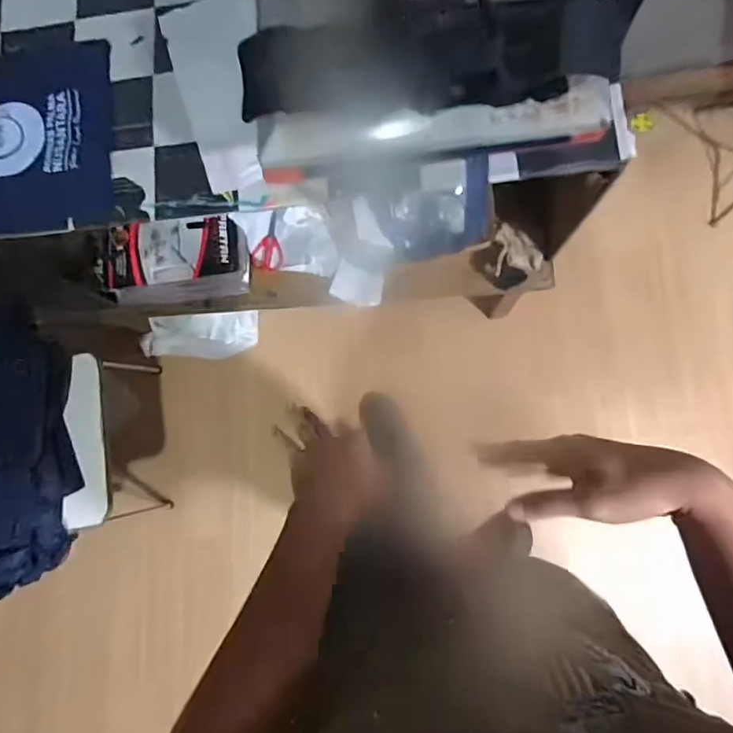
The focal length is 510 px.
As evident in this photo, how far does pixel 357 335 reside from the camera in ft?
5.167

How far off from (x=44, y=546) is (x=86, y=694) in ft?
2.709

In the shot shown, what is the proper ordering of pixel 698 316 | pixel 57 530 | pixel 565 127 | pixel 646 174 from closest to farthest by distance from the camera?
pixel 565 127 → pixel 57 530 → pixel 698 316 → pixel 646 174

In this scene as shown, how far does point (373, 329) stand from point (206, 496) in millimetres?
726

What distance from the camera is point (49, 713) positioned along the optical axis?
1.561 meters

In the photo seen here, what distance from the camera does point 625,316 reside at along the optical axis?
4.624 ft

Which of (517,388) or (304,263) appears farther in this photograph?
(517,388)

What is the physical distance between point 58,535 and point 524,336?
127.0 cm

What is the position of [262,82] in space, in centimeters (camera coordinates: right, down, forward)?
(-12.7, -34.5, 59.3)

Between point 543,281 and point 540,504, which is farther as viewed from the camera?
point 543,281

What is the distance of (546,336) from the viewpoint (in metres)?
1.456

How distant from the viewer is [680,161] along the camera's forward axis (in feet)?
5.137

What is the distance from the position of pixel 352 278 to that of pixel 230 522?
850 millimetres

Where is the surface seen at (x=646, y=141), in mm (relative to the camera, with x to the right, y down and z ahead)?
(910, -738, 1642)

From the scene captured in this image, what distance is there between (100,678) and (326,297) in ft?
4.620

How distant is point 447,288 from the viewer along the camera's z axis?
1201 millimetres

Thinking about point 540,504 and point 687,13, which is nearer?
point 540,504

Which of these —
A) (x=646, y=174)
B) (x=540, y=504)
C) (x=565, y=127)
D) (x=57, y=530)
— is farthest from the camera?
(x=646, y=174)

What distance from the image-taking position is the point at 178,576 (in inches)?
59.10

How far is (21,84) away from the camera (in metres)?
0.860

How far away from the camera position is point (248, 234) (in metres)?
1.221

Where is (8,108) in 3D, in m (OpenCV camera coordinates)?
(-0.631, -0.456, 0.850)

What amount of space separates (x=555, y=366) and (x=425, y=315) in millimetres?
400
